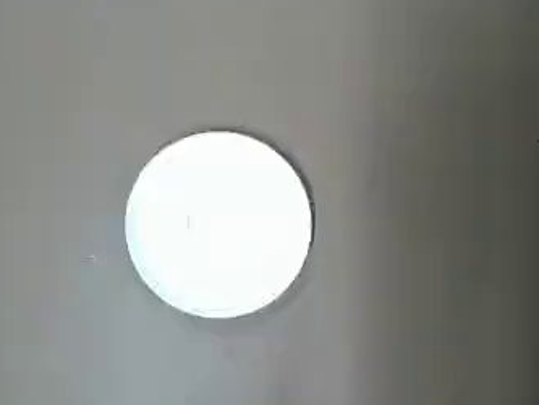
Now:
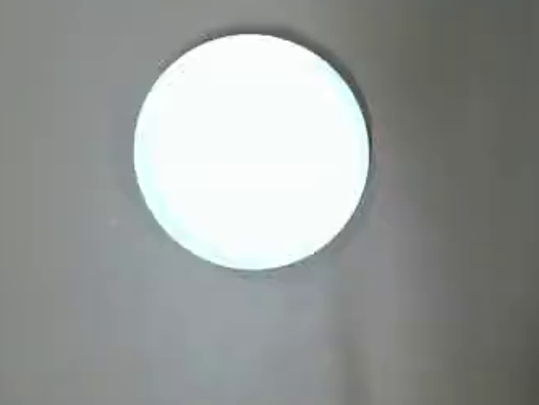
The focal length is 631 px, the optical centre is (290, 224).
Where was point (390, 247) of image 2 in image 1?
[324, 307]
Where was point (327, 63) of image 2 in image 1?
[284, 159]
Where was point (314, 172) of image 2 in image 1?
[269, 240]
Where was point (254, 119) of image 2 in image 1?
[227, 195]
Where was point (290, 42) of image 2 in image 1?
[260, 140]
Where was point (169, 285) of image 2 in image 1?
[140, 323]
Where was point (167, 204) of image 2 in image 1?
[149, 255]
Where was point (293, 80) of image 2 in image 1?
[260, 168]
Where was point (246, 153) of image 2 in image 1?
[217, 220]
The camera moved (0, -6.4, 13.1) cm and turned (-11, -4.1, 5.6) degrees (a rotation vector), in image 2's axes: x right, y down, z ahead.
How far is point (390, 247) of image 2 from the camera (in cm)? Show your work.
In image 1: (324, 307)
Lens distortion: small
Corrected for the turn = (324, 307) rotated by (11, 4.1, -5.6) degrees = (371, 180)
Disparity in y = 180 - 247 = -67 px
Pixels from centre = 180 - 224 = -44 px
Depth = (focal length · move down - pixels from centre · move ahead) / disparity = (631 · (-6.4) - (-44) · 13.1) / (-67) = (-4038.4 - (-576.4)) / (-67) = -3462 / (-67) = 51.7 cm
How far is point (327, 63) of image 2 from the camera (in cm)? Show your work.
In image 1: (284, 159)
Lens distortion: small
Corrected for the turn = (284, 159) rotated by (11, 4.1, -5.6) degrees = (317, 31)
Disparity in y = 31 - 63 = -32 px
Pixels from centre = 31 - 224 = -193 px
Depth = (focal length · move down - pixels from centre · move ahead) / disparity = (631 · (-6.4) - (-193) · 13.1) / (-32) = (-4038.4 - (-2528.3)) / (-32) = -1510.1 / (-32) = 47.2 cm
